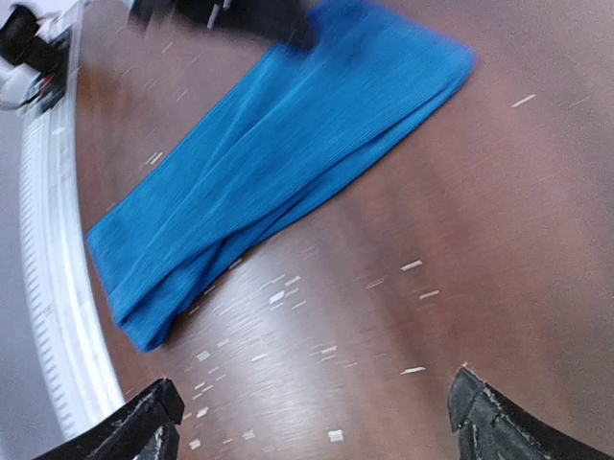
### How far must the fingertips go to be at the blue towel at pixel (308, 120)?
Looks like 19 centimeters.

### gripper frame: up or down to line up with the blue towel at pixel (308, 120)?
The gripper should go up.

